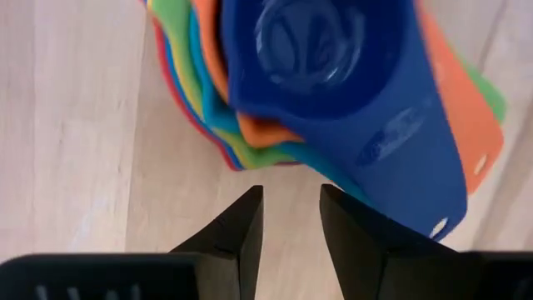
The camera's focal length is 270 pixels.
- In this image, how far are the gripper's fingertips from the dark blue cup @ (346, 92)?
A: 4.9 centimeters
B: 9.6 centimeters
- A
